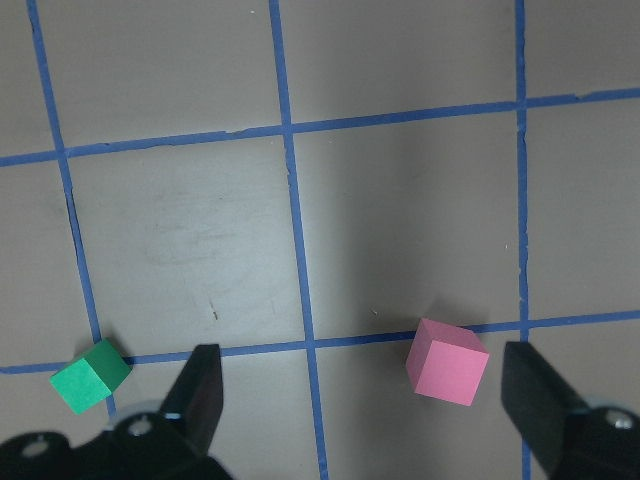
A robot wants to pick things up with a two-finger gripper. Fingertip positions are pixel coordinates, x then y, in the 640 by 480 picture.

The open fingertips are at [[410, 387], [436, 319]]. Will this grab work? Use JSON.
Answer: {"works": true}

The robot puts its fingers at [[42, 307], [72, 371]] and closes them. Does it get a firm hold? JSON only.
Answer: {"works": false, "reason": "finger_hits_object"}

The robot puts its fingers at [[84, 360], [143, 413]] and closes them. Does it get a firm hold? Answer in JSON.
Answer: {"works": false, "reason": "finger_hits_object"}

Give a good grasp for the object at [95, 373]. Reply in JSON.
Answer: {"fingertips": [[76, 341], [109, 402]]}

